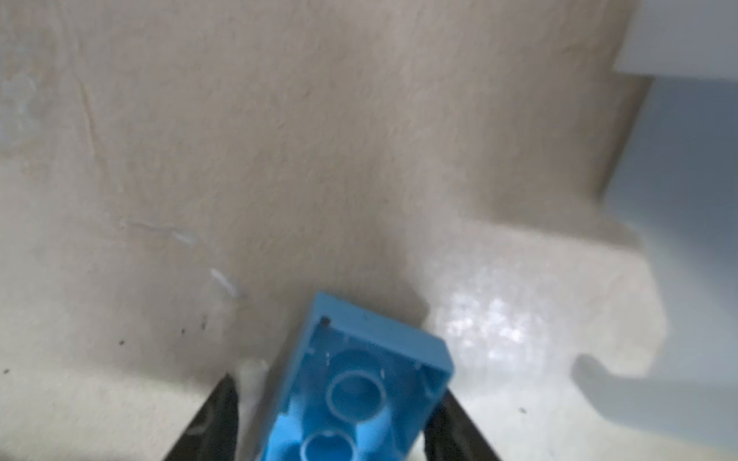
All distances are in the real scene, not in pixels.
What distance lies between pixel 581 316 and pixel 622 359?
0.054 ft

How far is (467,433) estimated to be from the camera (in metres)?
0.081

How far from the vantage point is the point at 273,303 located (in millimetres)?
93

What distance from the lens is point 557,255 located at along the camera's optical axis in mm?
93

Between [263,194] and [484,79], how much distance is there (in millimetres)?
51

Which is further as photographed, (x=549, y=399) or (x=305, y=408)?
(x=549, y=399)

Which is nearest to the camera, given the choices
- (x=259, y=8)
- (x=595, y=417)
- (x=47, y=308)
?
(x=259, y=8)

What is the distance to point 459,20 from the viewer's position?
72mm

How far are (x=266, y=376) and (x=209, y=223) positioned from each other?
40 mm

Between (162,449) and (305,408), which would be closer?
(305,408)

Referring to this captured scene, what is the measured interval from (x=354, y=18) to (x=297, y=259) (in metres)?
0.050

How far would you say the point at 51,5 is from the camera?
64mm

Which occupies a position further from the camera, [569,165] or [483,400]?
[483,400]

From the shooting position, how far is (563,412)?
0.363 ft

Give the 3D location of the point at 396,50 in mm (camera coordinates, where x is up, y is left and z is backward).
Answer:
(34, -5, -73)

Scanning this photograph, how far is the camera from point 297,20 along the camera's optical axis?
6.9 cm

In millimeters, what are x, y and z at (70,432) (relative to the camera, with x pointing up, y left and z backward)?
(-50, 81, -103)

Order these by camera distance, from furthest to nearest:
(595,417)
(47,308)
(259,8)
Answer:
1. (595,417)
2. (47,308)
3. (259,8)

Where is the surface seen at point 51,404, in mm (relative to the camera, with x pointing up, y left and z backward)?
(-42, 84, -100)

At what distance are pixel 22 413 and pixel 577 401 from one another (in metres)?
0.145

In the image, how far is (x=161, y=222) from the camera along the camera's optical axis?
8.3 cm

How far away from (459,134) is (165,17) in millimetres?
63

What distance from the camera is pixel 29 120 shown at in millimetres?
72
